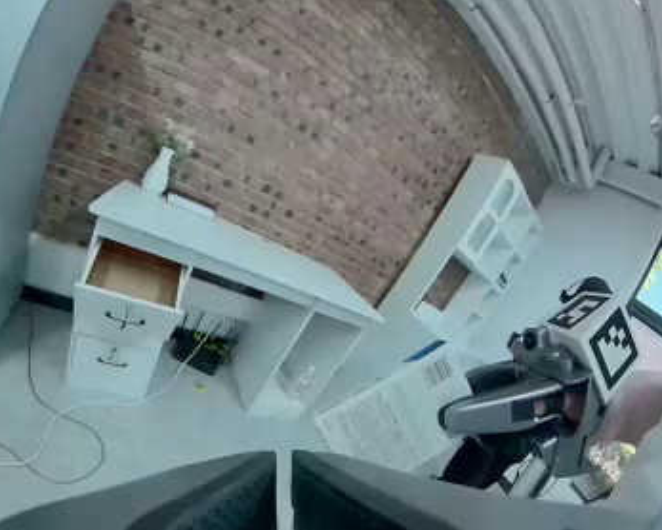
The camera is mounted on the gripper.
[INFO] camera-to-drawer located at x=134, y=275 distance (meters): 0.90
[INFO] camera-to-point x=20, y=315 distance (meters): 0.94
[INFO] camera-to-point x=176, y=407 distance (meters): 1.13
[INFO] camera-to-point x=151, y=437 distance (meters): 0.90
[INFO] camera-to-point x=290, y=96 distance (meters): 1.43
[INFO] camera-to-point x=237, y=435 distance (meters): 1.20
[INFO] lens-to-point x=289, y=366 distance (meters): 1.72
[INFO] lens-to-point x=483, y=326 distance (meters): 2.93
